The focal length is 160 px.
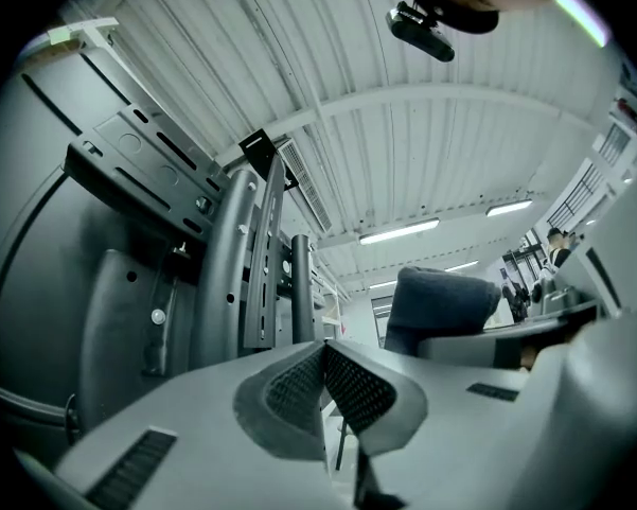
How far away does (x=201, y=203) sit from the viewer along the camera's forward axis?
20.0 cm

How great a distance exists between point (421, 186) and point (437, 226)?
1.218 metres

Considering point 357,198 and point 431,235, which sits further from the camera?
point 431,235

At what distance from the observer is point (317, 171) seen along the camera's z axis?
1.691 meters

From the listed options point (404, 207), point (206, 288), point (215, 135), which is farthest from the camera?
point (404, 207)

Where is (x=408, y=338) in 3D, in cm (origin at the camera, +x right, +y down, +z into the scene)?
(6.9, 6.3, 10.3)

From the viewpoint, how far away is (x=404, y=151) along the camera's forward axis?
1.469 m

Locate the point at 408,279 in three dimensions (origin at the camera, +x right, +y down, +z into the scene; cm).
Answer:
(6.9, 1.8, 11.3)

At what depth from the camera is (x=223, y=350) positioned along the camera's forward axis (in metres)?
0.124

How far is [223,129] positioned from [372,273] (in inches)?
160.23

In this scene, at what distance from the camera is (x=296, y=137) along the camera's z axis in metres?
1.352

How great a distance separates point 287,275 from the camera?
381 mm

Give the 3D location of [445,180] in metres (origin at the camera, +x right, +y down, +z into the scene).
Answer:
(1.736, -1.039, 1.755)

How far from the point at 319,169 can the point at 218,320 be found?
1846mm

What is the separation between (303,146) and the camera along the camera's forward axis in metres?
1.444

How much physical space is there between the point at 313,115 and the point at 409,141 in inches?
41.80

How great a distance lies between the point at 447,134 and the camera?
1.230 metres

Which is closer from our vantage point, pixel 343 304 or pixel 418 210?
pixel 418 210

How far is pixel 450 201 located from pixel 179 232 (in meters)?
3.088

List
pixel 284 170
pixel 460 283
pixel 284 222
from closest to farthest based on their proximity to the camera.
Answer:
1. pixel 460 283
2. pixel 284 170
3. pixel 284 222

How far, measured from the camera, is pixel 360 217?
2.353 metres

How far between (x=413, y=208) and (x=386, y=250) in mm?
1239

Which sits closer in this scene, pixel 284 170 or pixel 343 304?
pixel 284 170
